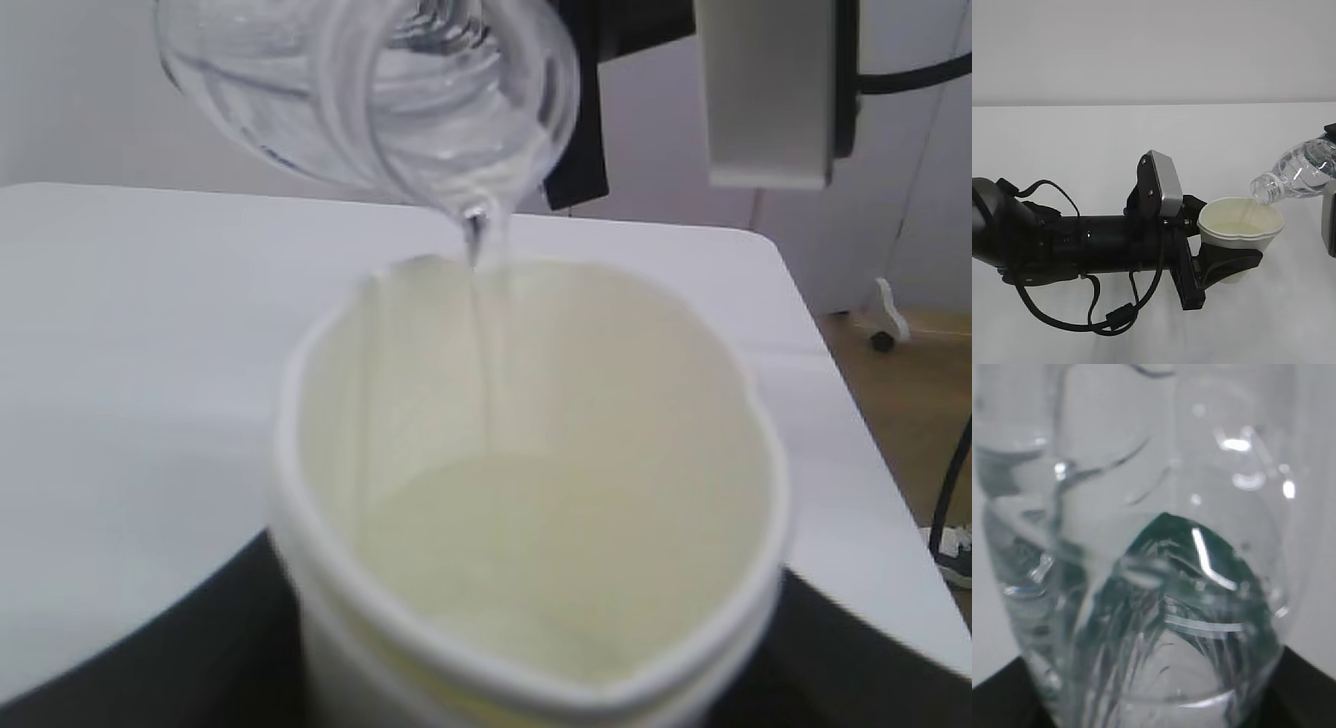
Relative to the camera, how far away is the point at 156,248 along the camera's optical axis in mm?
491

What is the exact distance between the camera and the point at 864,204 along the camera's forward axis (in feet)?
5.264

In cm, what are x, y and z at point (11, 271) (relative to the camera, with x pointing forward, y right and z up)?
(45.6, -28.7, 4.2)

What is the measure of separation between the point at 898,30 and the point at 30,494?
5.214 ft

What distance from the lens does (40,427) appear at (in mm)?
323

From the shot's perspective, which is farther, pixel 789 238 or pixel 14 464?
pixel 789 238

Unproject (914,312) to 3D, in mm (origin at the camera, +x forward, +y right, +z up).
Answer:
(1763, 1003, 61)

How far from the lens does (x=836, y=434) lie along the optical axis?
0.330 metres

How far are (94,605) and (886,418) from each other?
5.109 feet

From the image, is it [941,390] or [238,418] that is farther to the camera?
[941,390]

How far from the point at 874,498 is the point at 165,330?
34.5 centimetres

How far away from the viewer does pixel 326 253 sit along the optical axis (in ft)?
1.608

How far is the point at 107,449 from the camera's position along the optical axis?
0.311 m

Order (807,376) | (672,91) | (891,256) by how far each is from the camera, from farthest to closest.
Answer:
(891,256) > (672,91) > (807,376)

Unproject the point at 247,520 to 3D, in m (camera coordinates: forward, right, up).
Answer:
(0.277, -0.088, -0.067)

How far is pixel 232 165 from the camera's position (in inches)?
29.58

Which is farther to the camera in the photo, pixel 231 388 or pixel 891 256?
pixel 891 256

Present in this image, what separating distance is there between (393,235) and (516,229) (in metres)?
0.090

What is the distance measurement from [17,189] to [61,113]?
7.7 cm

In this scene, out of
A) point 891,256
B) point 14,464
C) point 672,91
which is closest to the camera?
point 14,464

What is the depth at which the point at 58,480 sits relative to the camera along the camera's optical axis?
0.964ft

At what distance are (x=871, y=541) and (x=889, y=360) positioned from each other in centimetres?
158.9

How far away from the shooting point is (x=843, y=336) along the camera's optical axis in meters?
1.758
